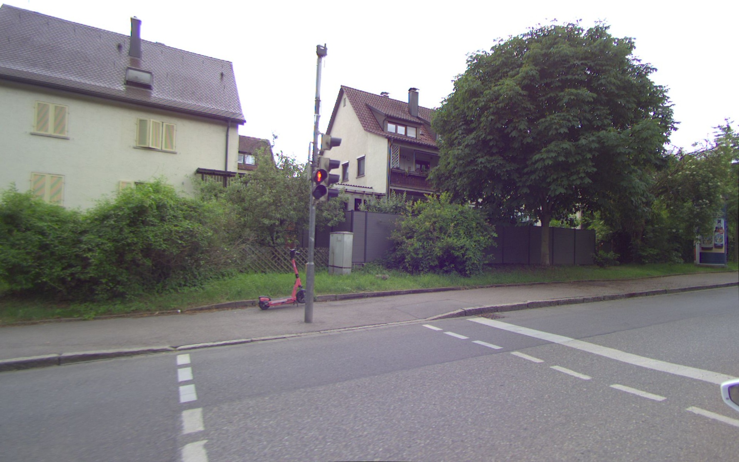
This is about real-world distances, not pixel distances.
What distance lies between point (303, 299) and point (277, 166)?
9359mm

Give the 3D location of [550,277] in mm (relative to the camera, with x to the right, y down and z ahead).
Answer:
(6479, 1519, 13804)

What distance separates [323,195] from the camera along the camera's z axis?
737cm

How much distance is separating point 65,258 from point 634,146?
52.5ft

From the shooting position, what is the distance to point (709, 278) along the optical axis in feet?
49.2

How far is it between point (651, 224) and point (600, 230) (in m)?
2.40

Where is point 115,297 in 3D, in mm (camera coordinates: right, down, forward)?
(-5285, 1268, 7795)

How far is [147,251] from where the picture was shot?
849 cm

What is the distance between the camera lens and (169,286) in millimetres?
8528

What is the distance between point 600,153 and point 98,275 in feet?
51.1

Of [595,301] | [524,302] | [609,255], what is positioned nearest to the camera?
[524,302]

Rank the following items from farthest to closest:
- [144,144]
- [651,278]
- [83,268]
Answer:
[144,144] > [651,278] > [83,268]

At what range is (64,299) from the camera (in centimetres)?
765

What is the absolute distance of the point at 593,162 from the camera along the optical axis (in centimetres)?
1361

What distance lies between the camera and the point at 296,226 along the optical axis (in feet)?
57.1

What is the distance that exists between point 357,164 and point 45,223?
64.7ft

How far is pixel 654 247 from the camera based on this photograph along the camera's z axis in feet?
66.5

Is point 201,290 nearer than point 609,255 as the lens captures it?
Yes

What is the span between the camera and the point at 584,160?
500 inches

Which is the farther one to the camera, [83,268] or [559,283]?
[559,283]

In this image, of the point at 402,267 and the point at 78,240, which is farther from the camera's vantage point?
the point at 402,267

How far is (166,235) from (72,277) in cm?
187

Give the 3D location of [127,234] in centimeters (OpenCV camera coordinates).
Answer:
(-490, 2, 758)
